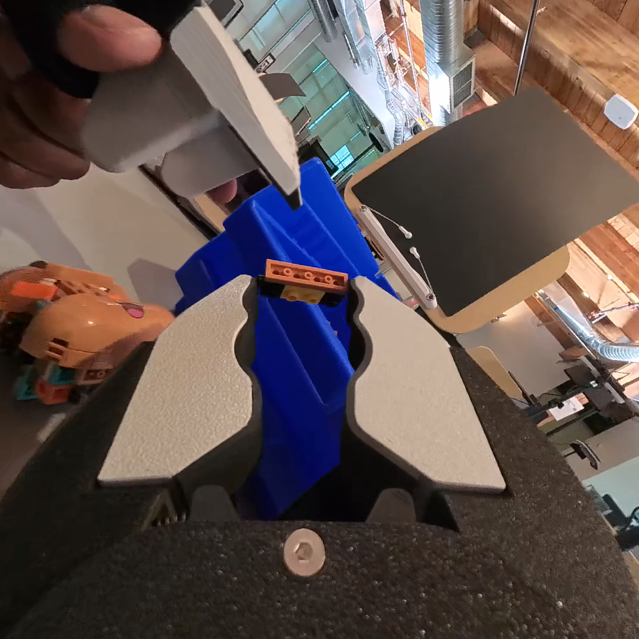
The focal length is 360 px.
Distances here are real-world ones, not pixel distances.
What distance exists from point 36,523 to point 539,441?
90 mm

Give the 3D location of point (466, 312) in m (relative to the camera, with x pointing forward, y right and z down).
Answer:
(0.569, 0.227, -0.012)

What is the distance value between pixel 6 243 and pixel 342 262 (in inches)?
10.60

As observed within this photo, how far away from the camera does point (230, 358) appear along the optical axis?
0.288ft

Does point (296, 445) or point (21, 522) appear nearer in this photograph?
point (21, 522)

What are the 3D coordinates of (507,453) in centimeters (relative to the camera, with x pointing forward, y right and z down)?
(7.1, 3.5, 2.5)

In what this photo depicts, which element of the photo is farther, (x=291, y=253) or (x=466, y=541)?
(x=291, y=253)

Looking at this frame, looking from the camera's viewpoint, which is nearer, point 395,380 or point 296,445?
point 395,380

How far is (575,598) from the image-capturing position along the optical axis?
53 mm

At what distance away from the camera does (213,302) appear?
0.11 meters

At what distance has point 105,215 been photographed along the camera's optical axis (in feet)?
0.88

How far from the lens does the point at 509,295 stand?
1.852 feet

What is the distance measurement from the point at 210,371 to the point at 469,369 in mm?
63

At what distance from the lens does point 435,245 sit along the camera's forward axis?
59.3 cm

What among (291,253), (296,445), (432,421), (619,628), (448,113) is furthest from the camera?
(448,113)

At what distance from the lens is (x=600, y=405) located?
1.47 m

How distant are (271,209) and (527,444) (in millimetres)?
210

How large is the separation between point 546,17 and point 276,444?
435.9 cm

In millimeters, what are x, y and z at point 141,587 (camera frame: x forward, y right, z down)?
(47, -23, 34)

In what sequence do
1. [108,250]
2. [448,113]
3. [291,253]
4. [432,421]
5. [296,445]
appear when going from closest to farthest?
[432,421], [296,445], [108,250], [291,253], [448,113]

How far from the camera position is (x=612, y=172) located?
629mm

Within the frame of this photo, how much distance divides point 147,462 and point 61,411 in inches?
4.97

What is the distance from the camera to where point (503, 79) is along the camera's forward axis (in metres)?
4.30
